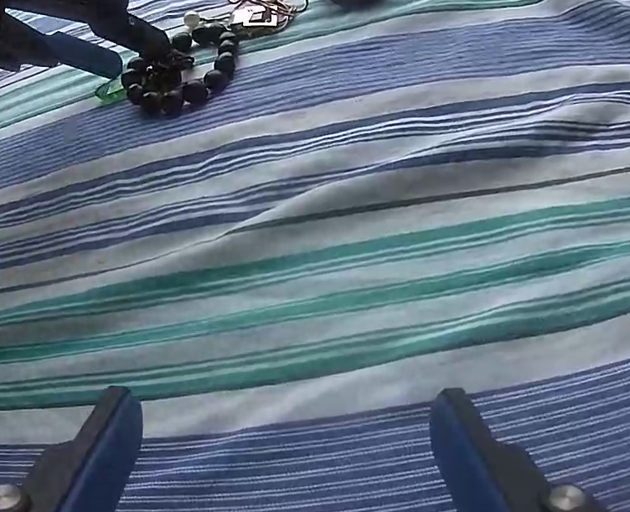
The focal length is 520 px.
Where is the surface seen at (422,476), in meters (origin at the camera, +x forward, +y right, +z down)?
(0.135, 0.031, 0.063)

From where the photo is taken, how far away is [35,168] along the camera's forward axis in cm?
26.0

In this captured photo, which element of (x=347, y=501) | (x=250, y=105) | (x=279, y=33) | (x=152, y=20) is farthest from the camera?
(x=152, y=20)

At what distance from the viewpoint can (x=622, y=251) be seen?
0.536 ft

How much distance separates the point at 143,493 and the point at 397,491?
7.8 cm

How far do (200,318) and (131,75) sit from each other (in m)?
0.162

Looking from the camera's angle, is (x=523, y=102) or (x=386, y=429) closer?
(x=386, y=429)

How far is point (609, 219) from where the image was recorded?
173mm

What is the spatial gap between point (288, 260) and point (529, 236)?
0.089m

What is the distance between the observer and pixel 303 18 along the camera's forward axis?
0.295 m

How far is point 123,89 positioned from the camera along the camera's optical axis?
27.9 cm

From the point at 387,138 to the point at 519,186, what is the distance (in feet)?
0.197

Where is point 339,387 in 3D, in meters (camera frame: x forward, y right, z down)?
(0.157, 0.008, 0.041)

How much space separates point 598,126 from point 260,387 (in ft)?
0.586

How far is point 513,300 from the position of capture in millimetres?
162

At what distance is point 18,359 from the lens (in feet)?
0.605

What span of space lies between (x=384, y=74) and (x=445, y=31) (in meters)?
0.054

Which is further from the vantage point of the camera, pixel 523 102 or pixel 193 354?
pixel 523 102

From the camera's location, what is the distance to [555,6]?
0.257 m

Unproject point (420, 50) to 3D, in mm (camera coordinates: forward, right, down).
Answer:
(253, 57, -108)

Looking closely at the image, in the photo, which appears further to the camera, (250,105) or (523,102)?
(250,105)

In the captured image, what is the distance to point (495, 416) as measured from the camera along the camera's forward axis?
142 millimetres

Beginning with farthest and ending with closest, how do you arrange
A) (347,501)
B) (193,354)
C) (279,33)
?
(279,33) > (193,354) > (347,501)
